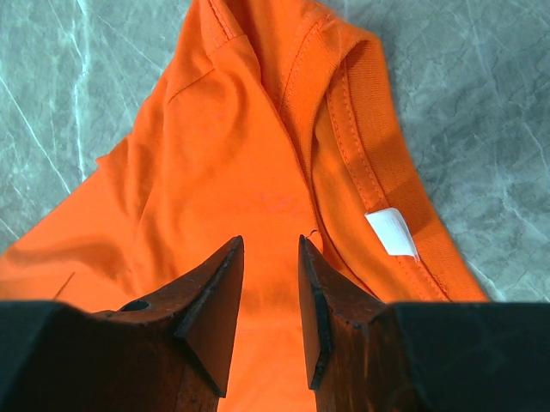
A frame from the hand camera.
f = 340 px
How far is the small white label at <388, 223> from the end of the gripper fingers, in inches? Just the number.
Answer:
2
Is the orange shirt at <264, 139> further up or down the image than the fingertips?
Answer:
up
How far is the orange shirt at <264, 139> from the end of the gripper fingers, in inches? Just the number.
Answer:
2
